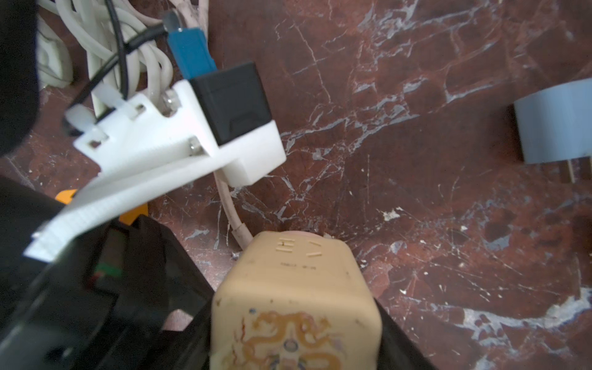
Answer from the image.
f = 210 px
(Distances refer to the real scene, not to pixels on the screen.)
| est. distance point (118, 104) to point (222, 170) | 4.2 cm |
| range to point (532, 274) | 14.9 cm |
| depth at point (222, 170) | 9.6 cm |
